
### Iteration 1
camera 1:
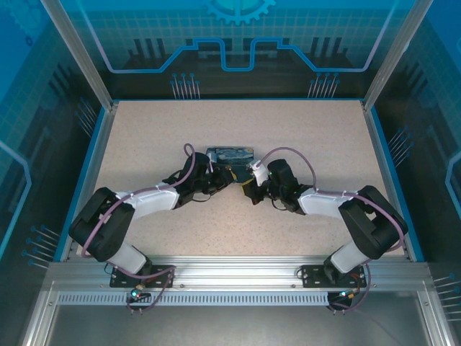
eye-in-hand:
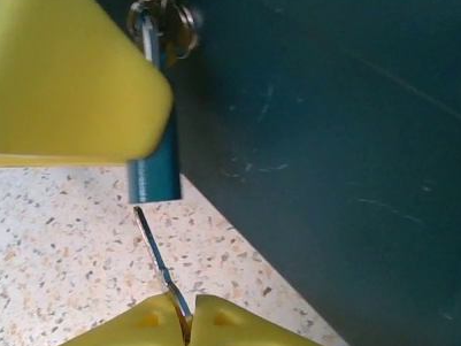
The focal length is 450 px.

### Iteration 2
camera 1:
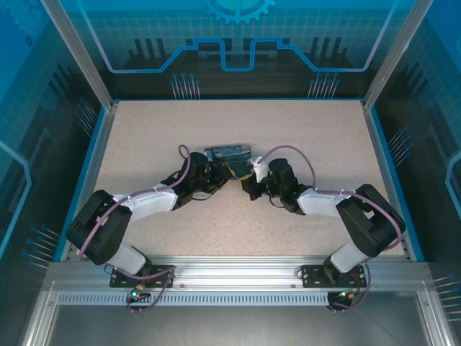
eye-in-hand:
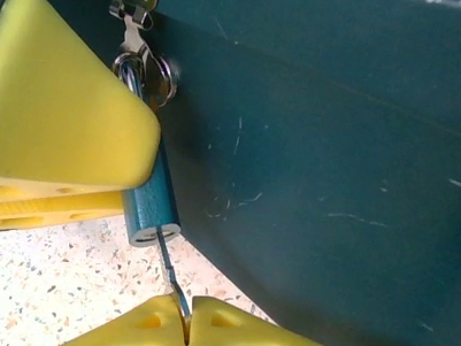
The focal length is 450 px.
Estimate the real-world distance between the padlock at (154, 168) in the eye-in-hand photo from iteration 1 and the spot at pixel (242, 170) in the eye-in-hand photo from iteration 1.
around 1.1 in
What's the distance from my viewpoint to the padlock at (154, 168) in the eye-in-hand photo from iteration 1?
around 3.4 in
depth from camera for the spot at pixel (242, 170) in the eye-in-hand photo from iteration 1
around 4.2 in
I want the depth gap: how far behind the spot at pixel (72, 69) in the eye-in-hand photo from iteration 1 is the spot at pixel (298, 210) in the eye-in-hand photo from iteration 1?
around 1.2 in
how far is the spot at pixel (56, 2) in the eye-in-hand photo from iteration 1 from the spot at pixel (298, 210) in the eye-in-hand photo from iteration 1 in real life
around 2.4 in
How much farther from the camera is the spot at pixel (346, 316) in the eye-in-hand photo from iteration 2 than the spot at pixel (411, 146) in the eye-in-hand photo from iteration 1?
1.2 in
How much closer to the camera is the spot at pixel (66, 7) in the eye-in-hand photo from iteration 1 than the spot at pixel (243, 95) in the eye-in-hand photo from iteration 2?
0.9 in
